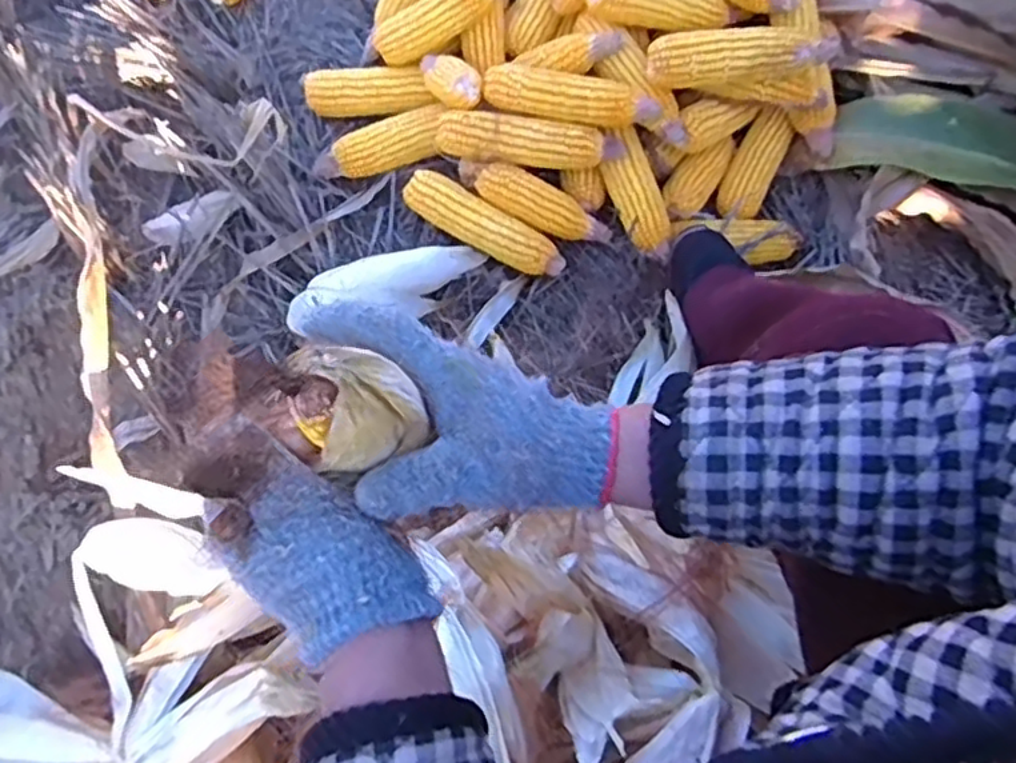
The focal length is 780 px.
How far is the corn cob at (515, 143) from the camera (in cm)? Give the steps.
Edges: (434, 132), (619, 153)
Real span ≈ 22.2 cm
Apparent span = √((619 - 434)² + (153 - 132)²) = 186 px
Distance = focal length × real span / apparent span = 780 × 22.2 / 186 = 93.1 cm
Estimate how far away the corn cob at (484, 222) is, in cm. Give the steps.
Edges: (408, 180), (560, 273)
Real span ≈ 21.6 cm
Apparent span = √((560 - 408)² + (273 - 180)²) = 178 px
Distance = focal length × real span / apparent span = 780 × 21.6 / 178 = 94.7 cm
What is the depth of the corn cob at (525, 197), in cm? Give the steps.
Edges: (460, 162), (609, 241)
Real span ≈ 20.6 cm
Apparent span = √((609 - 460)² + (241 - 162)²) = 169 px
Distance = focal length × real span / apparent span = 780 × 20.6 / 169 = 95.1 cm
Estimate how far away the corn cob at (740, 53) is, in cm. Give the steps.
Edges: (646, 68), (834, 48)
Real span ≈ 21.6 cm
Apparent span = √((834 - 646)² + (68 - 48)²) = 189 px
Distance = focal length × real span / apparent span = 780 × 21.6 / 189 = 89.1 cm
